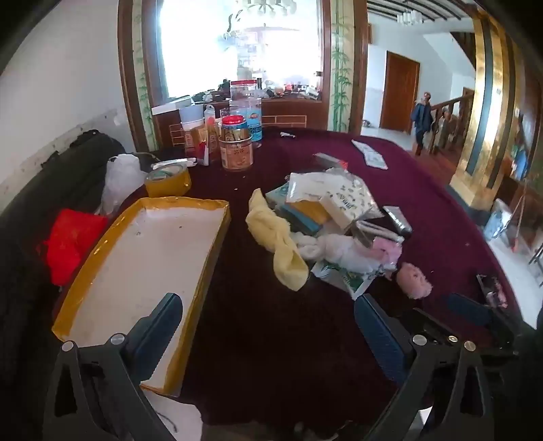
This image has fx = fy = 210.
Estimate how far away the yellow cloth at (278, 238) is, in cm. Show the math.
Actual size ≈ 4.1 cm
Opposite edges: (264, 247), (290, 231)
Apparent size = √((290 - 264)² + (247 - 231)²) = 31 px
Depth = focal length · actual size / apparent size = 210 · 4.1 / 31 = 27.8 cm
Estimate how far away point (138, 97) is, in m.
1.165
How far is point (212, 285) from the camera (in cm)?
25.6
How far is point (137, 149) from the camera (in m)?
1.396
